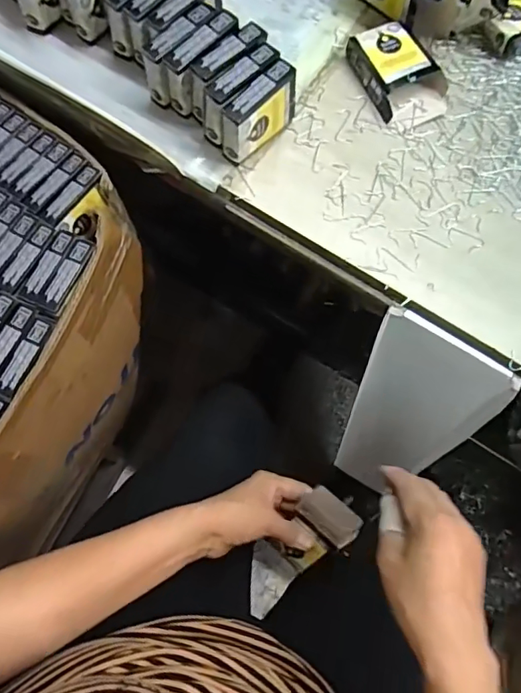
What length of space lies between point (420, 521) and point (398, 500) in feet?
0.115

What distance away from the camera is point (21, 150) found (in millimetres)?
482

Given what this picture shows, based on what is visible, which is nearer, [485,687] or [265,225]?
[485,687]

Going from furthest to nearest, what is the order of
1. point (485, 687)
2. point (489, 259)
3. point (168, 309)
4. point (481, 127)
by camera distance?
point (168, 309) > point (481, 127) > point (489, 259) > point (485, 687)

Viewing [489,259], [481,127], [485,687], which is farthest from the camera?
[481,127]

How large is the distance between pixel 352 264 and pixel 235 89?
166 mm

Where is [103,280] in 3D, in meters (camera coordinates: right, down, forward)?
(-0.147, -0.062, 0.479)

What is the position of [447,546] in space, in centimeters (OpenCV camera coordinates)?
(12.3, 13.3, 33.8)

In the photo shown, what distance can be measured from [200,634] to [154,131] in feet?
1.411

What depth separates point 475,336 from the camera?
0.402 m

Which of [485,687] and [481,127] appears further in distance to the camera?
[481,127]

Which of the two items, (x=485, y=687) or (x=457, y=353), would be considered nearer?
(x=485, y=687)

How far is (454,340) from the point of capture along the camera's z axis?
411 mm

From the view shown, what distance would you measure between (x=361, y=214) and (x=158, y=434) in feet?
2.667

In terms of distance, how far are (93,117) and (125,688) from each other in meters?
0.442

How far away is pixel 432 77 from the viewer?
1.505 feet

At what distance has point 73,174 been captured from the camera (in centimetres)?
47.4

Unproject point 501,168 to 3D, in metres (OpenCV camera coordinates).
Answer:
(0.212, -0.158, 0.450)

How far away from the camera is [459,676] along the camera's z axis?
0.316 metres

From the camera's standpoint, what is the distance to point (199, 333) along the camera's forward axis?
115.1cm

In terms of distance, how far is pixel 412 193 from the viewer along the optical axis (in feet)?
1.451

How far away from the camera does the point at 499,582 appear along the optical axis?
941 mm

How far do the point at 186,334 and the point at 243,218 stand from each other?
71.9 centimetres
